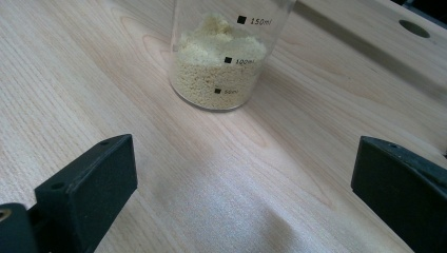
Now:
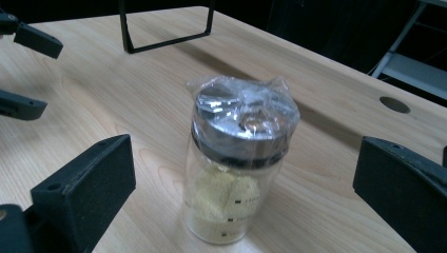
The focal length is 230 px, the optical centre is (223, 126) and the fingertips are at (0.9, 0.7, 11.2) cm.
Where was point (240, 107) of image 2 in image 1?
out of view
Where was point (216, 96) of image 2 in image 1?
out of view
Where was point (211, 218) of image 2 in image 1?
[204, 63]
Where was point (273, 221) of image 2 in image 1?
[273, 101]
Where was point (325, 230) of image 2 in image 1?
[330, 117]
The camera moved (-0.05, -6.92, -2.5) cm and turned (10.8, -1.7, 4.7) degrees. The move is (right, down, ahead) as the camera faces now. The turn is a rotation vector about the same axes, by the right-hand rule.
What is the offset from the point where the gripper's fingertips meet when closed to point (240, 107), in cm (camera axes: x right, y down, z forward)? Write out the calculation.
Match in image 1: out of view, so can't triangulate
Estimated depth ≈ 11.5 cm
Right of the camera = (x − centre x) × depth ÷ focal length = (240 − 223) × 11.5 ÷ 230 = 0.8 cm
Down from the camera = (y − centre y) × depth ÷ focal length = (107 − 126) × 11.5 ÷ 230 = -0.9 cm
From the fingertips = (right, down, depth) − fingertips = (0.8, -0.9, 11.5) − (0.9, 0.7, 11.2) = (-0.1, -1.6, 0.3) cm
Between the fingers? maybe
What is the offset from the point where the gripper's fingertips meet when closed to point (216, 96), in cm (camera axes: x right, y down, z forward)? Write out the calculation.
Match in image 1: out of view, so can't triangulate
Estimated depth ≈ 12.1 cm
Right of the camera = (x − centre x) × depth ÷ focal length = (216 − 223) × 12.1 ÷ 230 = -0.4 cm
Down from the camera = (y − centre y) × depth ÷ focal length = (96 − 126) × 12.1 ÷ 230 = -1.6 cm
From the fingertips = (right, down, depth) − fingertips = (-0.4, -1.6, 12.1) − (0.9, 0.7, 11.2) = (-1.3, -2.3, 0.9) cm
Between the fingers? no
